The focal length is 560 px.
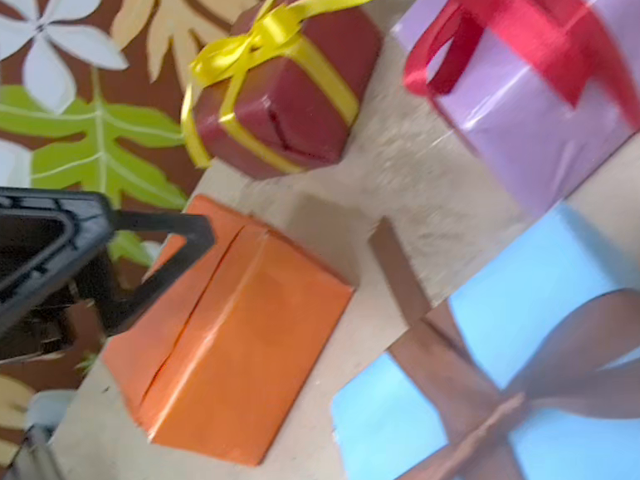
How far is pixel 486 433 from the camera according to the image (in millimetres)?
176

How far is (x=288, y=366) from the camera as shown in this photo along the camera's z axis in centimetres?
38.9

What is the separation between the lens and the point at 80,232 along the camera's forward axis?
0.240 metres

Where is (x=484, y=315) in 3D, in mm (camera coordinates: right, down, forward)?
(62, 26, 203)

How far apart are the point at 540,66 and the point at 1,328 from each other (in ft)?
0.775

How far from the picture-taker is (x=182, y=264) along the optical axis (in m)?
0.330

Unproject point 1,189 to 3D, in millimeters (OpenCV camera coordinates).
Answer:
(-107, -14, 241)

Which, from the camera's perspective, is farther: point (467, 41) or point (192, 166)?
point (192, 166)

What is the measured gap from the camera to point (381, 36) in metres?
0.544

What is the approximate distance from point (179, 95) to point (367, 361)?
49.1cm

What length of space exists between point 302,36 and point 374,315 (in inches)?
8.85

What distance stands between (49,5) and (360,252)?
44.6 centimetres

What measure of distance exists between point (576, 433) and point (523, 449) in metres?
0.019

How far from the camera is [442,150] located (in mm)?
405

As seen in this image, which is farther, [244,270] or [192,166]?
[192,166]

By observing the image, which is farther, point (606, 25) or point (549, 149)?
point (549, 149)

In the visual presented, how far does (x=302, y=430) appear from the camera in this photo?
0.380m

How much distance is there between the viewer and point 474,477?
0.173 m

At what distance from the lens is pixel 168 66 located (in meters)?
0.747

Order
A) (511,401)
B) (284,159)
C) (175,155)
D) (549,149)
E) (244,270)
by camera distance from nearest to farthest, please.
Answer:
(511,401)
(549,149)
(244,270)
(284,159)
(175,155)

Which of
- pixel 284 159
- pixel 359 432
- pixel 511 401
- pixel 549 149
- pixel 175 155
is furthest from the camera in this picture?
pixel 175 155

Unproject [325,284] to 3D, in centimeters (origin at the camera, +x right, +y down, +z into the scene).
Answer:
(0.7, 2.9, 39.1)

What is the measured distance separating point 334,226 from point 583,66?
0.253m
